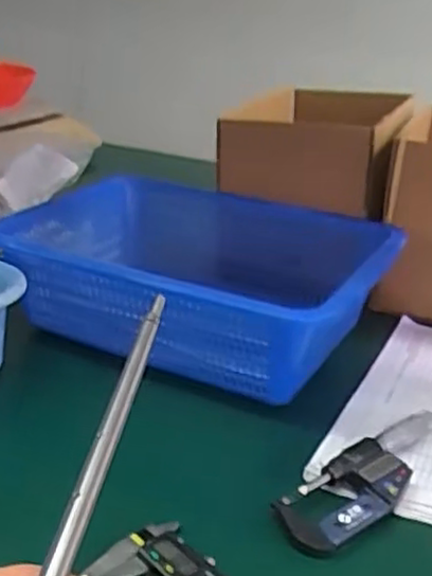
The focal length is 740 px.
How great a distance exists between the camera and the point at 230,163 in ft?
2.747

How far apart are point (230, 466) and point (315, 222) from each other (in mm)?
285

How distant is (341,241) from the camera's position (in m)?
0.758

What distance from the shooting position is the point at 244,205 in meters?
0.806

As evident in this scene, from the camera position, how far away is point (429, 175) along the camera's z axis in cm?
73.3

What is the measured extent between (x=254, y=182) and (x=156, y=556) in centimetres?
50.3

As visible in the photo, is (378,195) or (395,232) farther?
(378,195)

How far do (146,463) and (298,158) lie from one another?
0.371m

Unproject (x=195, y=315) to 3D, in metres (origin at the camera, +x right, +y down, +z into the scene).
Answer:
(-0.017, 0.021, 0.592)

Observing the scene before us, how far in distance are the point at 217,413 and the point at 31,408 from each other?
0.182 metres

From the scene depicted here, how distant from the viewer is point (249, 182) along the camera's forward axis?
85.6cm

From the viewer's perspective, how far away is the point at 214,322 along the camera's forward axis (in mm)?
589

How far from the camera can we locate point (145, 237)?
2.575 ft

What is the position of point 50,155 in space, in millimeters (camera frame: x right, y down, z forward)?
(-208, -167, 919)

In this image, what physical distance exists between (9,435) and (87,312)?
14.1 centimetres

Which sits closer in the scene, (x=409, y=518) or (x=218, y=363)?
(x=409, y=518)

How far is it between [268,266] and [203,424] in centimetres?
21.0

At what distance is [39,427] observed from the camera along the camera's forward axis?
0.687 metres

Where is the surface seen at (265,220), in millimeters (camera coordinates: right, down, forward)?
(52, -72, 788)

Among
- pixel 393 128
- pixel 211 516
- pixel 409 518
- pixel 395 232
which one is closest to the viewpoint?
pixel 409 518

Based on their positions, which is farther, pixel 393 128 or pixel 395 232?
pixel 393 128

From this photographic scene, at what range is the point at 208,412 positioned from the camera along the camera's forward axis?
24.89 inches

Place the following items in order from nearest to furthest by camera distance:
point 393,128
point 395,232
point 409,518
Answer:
point 409,518 → point 395,232 → point 393,128
